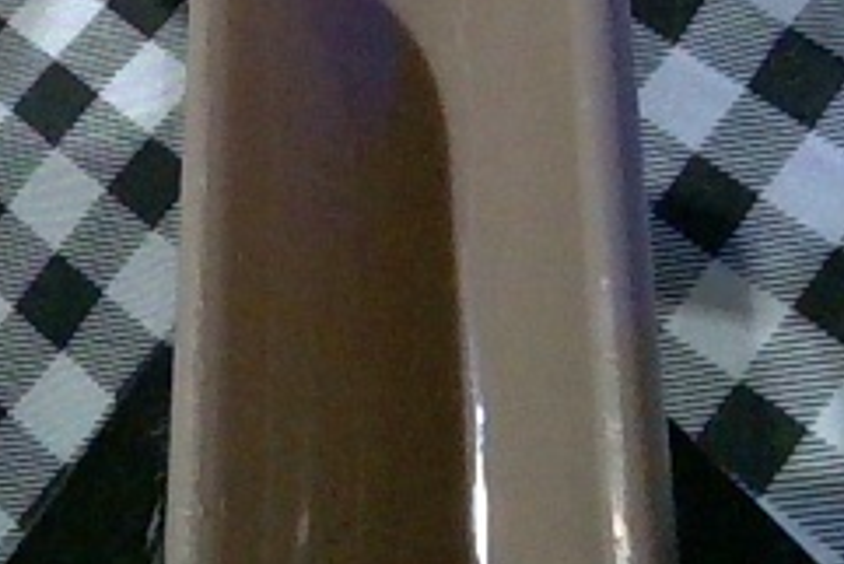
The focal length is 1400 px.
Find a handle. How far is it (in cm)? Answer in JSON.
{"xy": [422, 551], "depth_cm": 8.3}
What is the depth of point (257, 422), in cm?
8.1
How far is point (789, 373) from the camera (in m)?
0.163
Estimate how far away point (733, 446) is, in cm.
16.2
